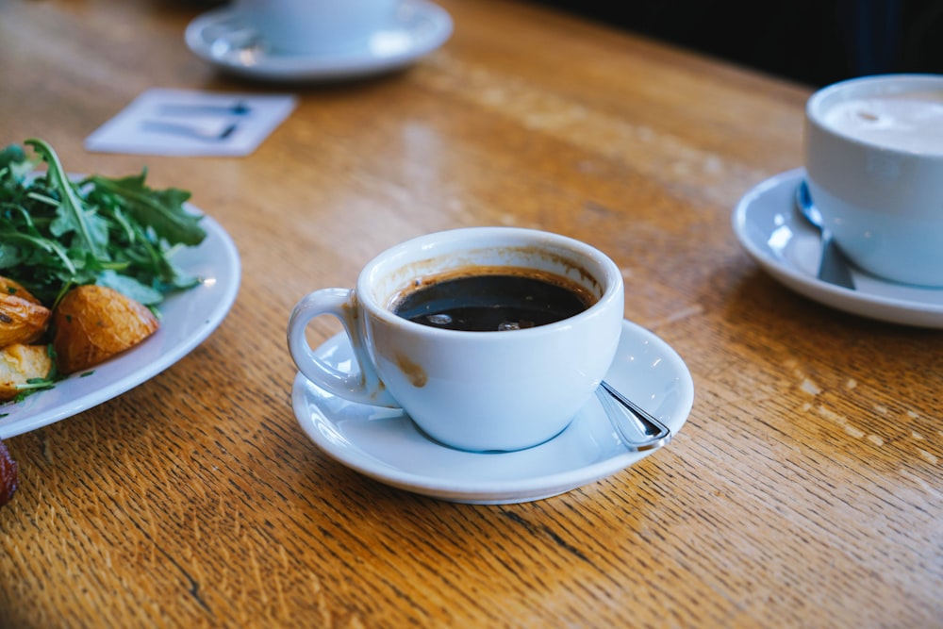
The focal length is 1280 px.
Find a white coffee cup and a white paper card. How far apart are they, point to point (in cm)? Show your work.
White coffee cup: at (463, 360), depth ≈ 42.2 cm
White paper card: at (192, 124), depth ≈ 81.5 cm
Difference in the image plane ≈ 22.2 cm
Depth difference = 81.5 - 42.2 = 39.3 cm
Total distance = sqrt(difference in the image plane^2 + depth difference^2) = sqrt(22.2^2 + 39.3^2) = 45.1 cm
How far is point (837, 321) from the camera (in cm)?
55.3
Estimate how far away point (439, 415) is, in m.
0.440
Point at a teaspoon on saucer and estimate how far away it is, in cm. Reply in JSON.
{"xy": [828, 245], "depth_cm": 59.1}
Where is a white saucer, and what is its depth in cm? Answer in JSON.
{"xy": [495, 471], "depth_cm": 43.7}
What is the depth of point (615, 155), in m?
0.747
